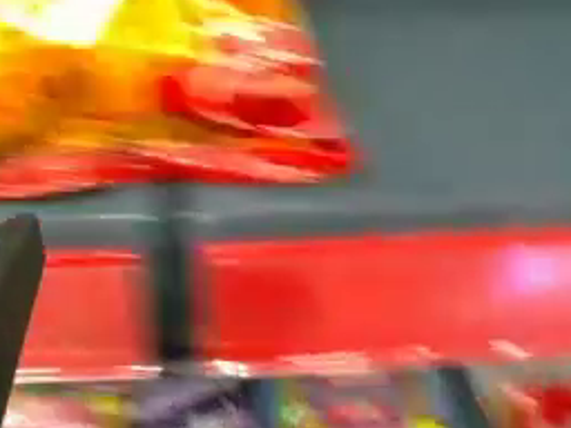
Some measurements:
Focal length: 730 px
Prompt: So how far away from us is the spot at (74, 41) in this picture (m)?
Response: Roughly 0.19 m.

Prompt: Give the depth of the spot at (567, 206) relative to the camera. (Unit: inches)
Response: Somewhere near 8 in.

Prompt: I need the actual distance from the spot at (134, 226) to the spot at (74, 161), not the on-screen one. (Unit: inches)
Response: Just about 1 in.

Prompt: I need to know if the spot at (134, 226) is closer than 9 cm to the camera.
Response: no

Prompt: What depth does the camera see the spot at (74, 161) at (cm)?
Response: It's 21 cm away.

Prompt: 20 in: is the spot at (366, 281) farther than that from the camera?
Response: no

